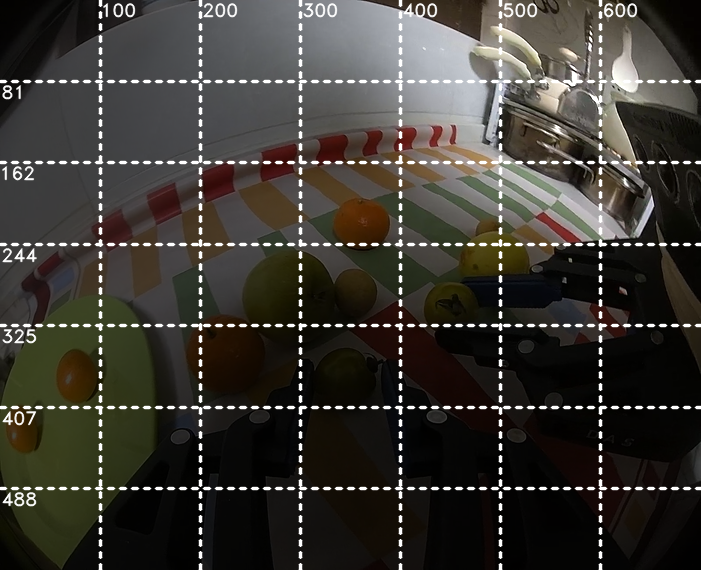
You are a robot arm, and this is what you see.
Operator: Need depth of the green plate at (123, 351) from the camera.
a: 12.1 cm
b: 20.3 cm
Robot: a: 12.1 cm
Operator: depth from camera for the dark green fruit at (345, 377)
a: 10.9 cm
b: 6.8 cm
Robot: a: 10.9 cm
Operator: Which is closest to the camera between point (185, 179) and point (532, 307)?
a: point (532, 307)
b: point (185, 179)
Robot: a: point (532, 307)
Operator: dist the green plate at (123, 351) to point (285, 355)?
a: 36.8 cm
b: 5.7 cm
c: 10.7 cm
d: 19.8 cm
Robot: c: 10.7 cm
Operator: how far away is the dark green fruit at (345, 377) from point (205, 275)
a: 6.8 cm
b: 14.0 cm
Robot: b: 14.0 cm
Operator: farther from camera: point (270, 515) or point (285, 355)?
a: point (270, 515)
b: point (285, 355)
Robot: b: point (285, 355)
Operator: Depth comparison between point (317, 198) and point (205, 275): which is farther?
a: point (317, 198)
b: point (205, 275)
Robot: a: point (317, 198)
